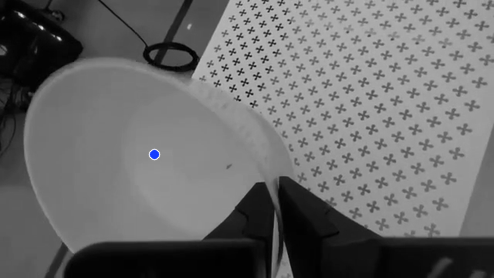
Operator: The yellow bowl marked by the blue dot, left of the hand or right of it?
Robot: left
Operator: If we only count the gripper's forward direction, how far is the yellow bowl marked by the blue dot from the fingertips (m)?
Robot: 0.037 meters
